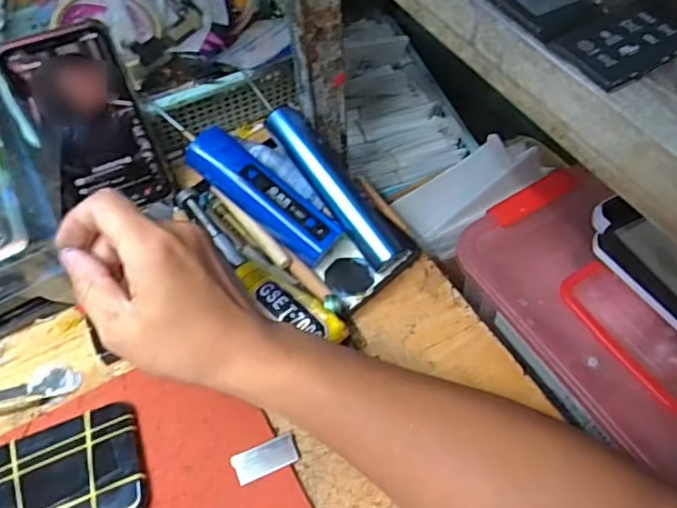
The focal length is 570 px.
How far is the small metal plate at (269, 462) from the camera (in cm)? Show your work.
Edge pixels: (235, 473), (296, 445)
True size ~ 4.3 cm
Size in pixels = sqrt((296 - 235)**2 + (473 - 445)**2) = 67 px
Distance = focal length * true size / size in pixels = 570 * 4.3 / 67 = 36.6 cm
